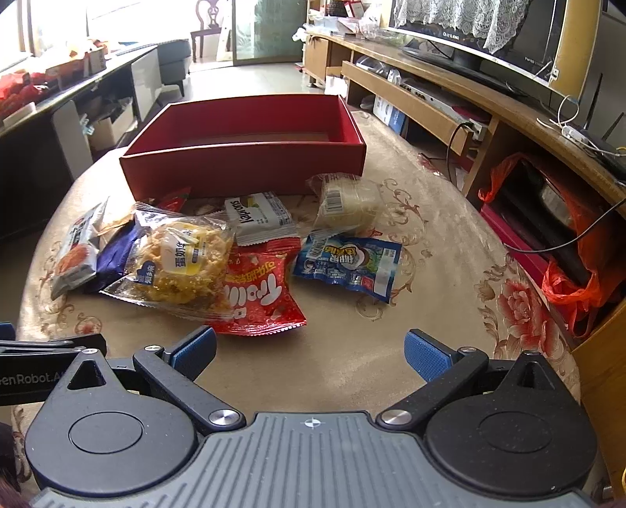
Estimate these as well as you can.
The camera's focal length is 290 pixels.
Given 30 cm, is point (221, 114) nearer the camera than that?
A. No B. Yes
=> A
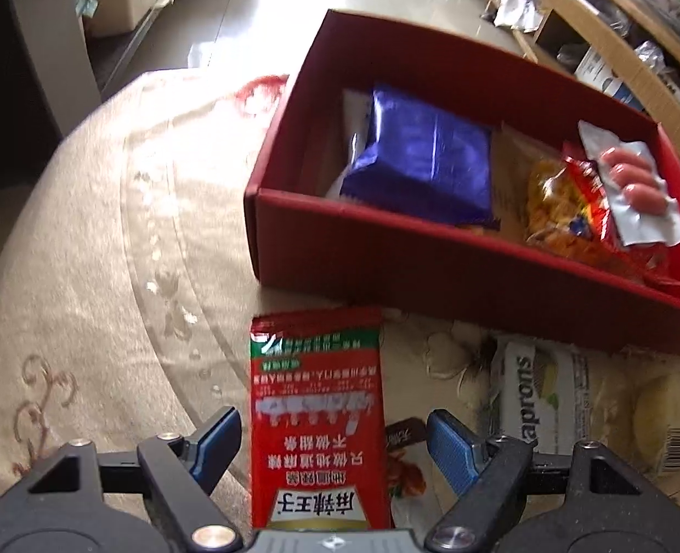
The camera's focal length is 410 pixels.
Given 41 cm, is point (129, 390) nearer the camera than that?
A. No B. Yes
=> B
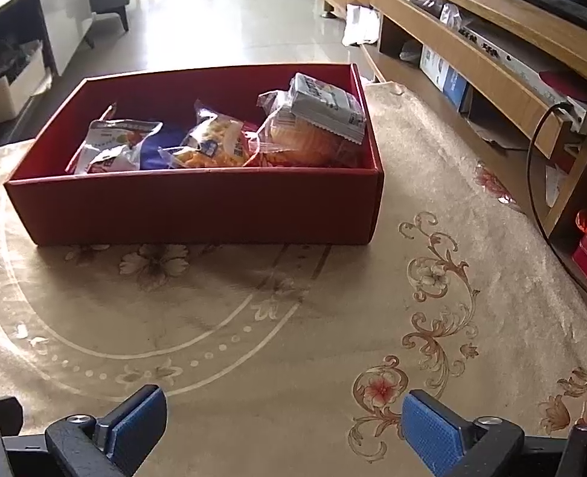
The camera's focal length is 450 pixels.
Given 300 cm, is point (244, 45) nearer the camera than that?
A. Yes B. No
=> A
